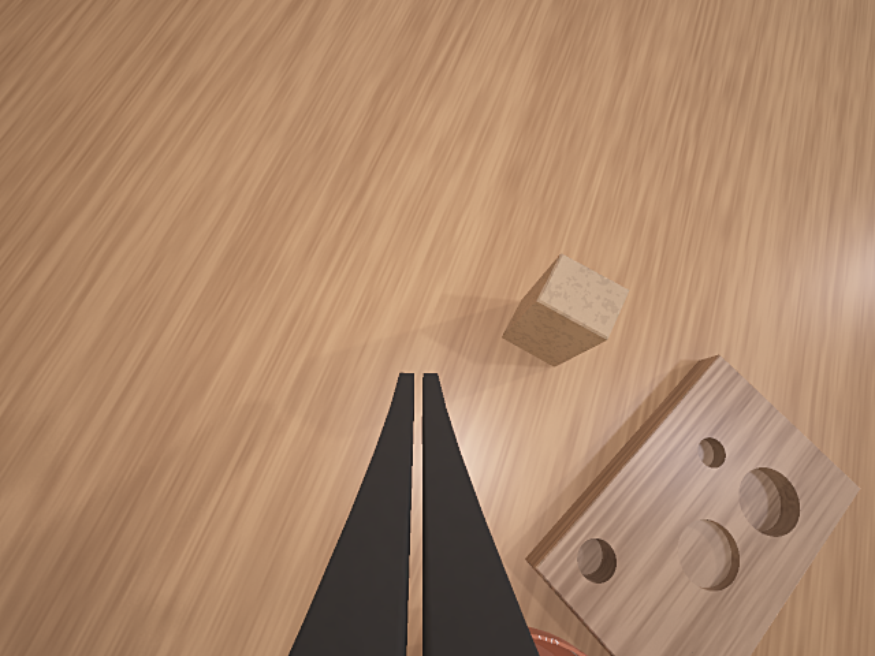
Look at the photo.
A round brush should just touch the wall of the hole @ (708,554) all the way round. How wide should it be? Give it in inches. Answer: ~1.0 inches
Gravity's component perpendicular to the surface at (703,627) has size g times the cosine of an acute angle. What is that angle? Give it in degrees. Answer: ~0 degrees
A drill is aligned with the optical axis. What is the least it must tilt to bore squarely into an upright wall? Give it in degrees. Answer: ~73 degrees
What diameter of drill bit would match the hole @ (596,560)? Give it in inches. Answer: ~0.6 inches
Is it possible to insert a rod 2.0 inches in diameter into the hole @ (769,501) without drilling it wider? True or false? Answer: False
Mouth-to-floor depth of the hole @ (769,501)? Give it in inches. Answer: ~0.4 inches
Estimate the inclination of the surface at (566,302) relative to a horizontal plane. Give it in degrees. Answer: ~0 degrees
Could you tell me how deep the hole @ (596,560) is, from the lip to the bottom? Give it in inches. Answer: ~0.5 inches
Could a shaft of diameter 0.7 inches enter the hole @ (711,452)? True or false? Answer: False
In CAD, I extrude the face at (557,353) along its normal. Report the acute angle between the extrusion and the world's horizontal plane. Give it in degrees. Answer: ~0 degrees
